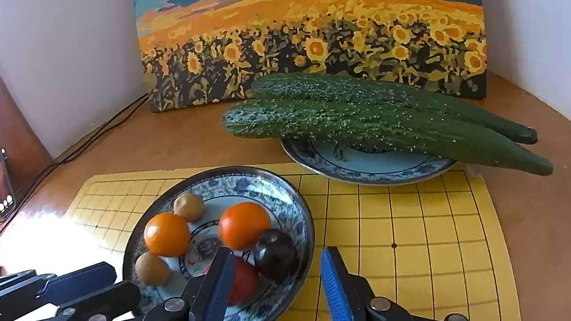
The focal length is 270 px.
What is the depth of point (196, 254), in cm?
18.7
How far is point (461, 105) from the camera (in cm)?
16.9
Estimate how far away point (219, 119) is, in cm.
33.1
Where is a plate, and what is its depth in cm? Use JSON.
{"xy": [337, 161], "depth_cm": 21.5}
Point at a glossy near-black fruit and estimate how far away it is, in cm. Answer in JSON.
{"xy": [275, 253], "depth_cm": 14.5}
